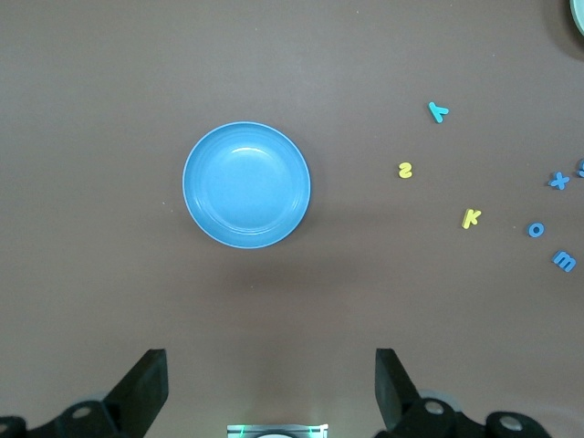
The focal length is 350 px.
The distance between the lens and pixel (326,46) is 53 centimeters.
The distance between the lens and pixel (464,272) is 61 centimeters.
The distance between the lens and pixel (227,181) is 56 centimeters.
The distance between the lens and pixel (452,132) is 56 centimeters.
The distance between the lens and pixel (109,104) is 54 centimeters.
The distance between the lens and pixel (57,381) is 65 centimeters.
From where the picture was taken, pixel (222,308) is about 62 centimeters away.
